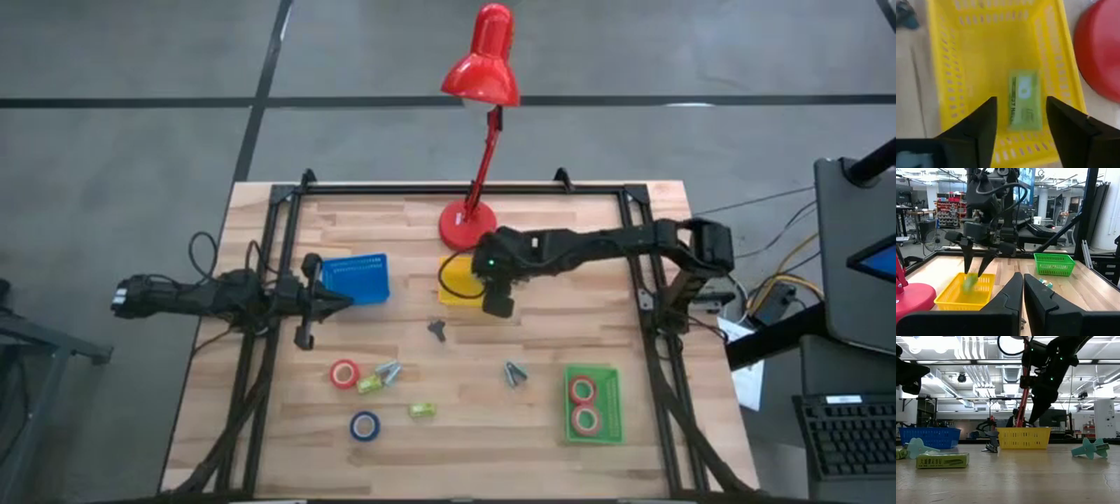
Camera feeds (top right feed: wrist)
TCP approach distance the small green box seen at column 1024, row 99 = 5 centimeters
